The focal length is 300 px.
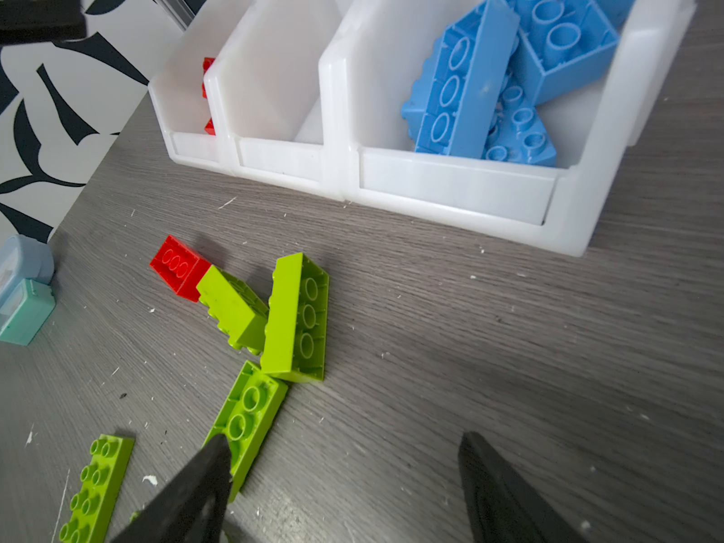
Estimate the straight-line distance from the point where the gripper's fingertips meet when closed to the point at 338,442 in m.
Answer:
0.069

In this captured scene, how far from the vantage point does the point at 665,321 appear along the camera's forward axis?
122 millimetres

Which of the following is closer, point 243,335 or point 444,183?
point 444,183

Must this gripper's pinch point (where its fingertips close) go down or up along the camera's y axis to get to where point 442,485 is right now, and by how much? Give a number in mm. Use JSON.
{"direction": "down", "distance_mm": 34}

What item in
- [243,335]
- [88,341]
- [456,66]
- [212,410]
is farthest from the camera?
[88,341]

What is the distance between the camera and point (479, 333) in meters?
0.148

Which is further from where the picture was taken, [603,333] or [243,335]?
[243,335]

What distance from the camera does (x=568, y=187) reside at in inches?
4.40

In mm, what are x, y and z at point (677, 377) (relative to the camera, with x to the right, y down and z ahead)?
(112, 35, 115)

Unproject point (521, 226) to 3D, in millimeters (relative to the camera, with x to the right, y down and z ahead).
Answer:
(64, -17, 127)

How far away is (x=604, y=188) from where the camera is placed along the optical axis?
105 millimetres

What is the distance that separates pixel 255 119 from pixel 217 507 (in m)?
0.245

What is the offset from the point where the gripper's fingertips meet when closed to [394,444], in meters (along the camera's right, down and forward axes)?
(0.021, 0.025, 0.050)

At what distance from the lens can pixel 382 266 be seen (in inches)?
7.30

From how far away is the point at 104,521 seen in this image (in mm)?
197

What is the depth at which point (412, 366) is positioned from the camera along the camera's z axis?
6.10 inches

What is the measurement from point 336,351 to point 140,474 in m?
0.168

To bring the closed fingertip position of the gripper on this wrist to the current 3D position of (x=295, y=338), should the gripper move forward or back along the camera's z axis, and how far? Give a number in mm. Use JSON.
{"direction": "forward", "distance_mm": 68}

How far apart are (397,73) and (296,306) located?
13.3 cm

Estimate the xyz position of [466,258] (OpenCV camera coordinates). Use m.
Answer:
(0.055, -0.006, 0.165)

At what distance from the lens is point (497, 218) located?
0.132m

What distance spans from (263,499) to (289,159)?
18.8cm

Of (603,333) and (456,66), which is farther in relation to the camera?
(456,66)

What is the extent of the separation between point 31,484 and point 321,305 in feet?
1.042

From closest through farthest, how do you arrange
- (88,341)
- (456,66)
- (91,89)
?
(456,66) < (88,341) < (91,89)

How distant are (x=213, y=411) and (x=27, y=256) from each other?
428 millimetres

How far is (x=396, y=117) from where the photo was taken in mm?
182
